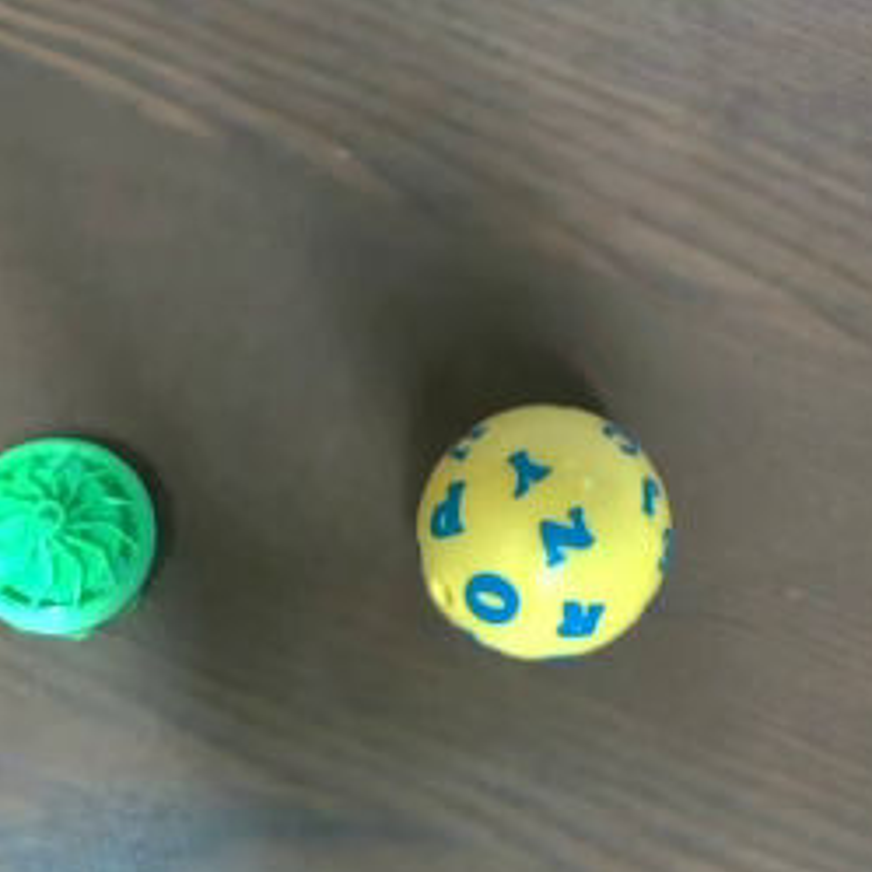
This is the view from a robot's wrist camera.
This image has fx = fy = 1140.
Width of the yellow ball at column 541, row 527 greater than 37 mm?
yes
